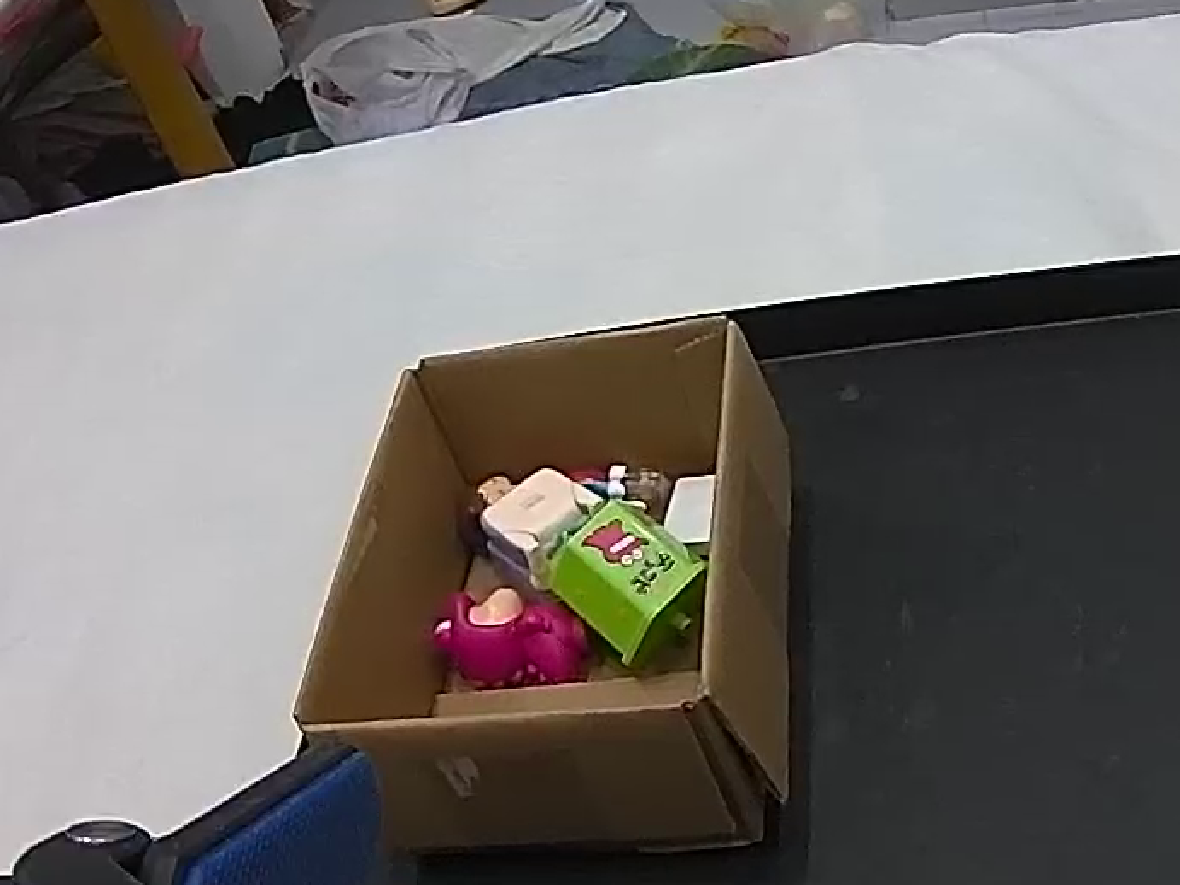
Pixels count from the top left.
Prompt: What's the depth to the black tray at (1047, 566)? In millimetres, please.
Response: That's 539 millimetres.

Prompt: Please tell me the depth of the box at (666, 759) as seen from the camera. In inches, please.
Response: It's roughly 16.5 inches from the lens.

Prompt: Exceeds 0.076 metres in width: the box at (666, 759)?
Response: yes

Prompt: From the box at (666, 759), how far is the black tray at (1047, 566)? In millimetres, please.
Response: Best guess: 202 millimetres.

